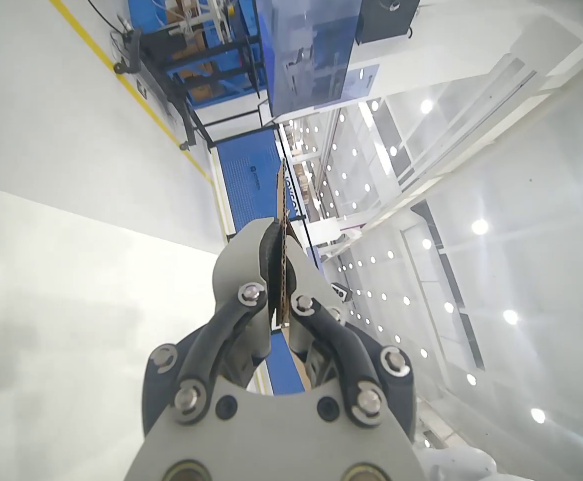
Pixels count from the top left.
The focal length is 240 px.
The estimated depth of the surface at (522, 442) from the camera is 3.33 metres.
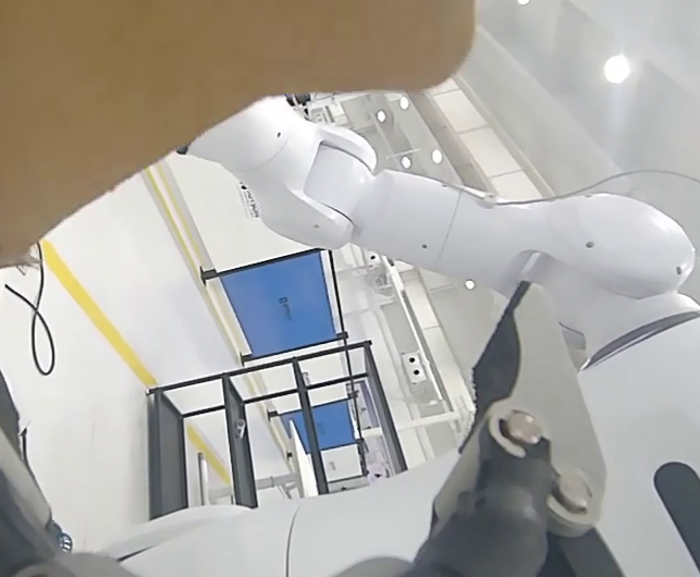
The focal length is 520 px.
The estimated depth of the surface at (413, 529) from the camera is 0.41 metres.
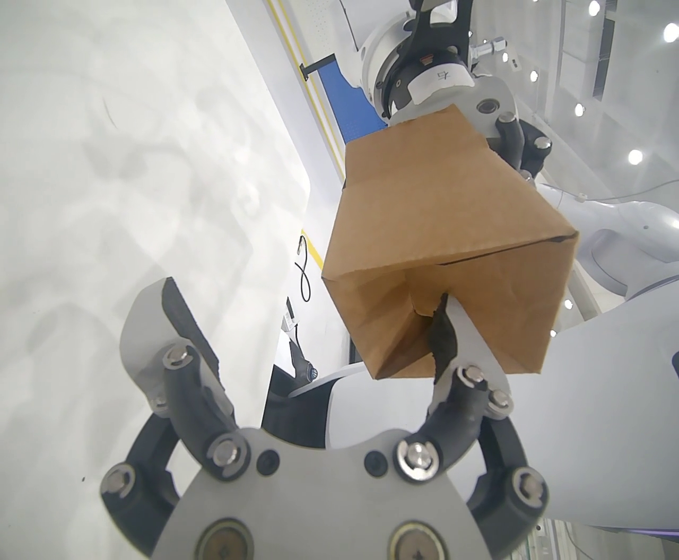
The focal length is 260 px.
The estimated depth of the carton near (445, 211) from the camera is 0.09 metres.
